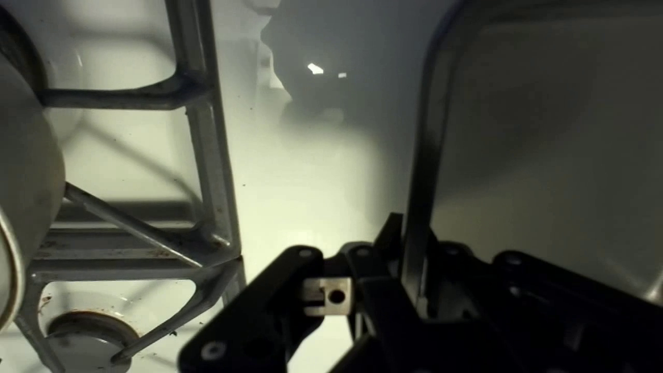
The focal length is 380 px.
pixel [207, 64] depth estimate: 179 millimetres.
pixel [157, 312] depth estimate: 307 millimetres.
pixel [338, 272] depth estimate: 115 millimetres.
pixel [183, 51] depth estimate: 175 millimetres.
